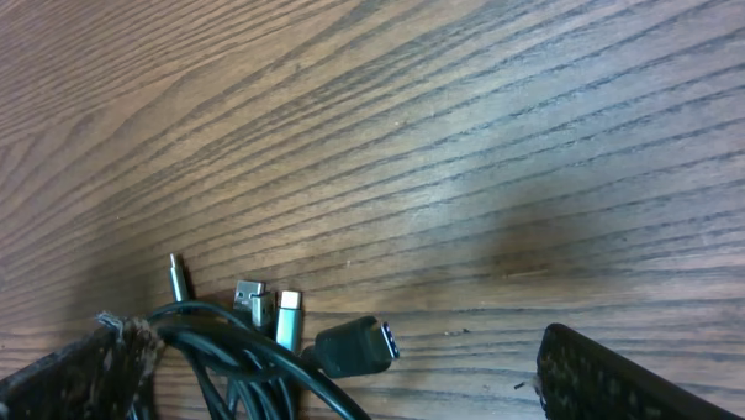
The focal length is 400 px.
I'd like to know the vertical offset, gripper frame, from my fingers' line to the black plug at (354, 350). (Unit: millimeters) Tell me briefly. -> About 2 millimetres down.
Relative to the gripper, how far over to the left or right is the black plug at (354, 350), in millimeters? Answer in a sentence. -> That's 2 millimetres to the right.
